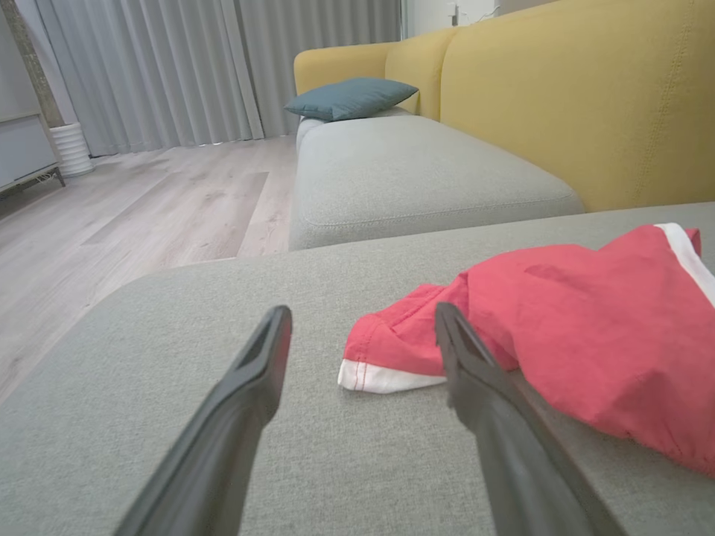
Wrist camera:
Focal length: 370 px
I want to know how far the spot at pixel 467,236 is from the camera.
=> 18.3 inches
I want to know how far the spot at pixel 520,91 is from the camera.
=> 36.8 inches
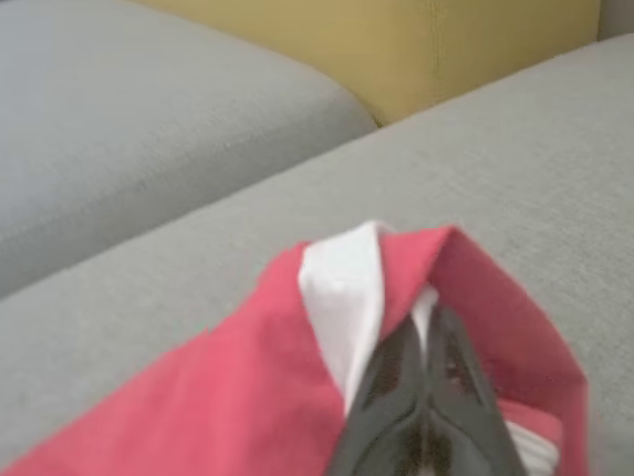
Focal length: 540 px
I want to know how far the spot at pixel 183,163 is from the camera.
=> 20.6 inches
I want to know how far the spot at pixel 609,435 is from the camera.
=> 6.3 inches
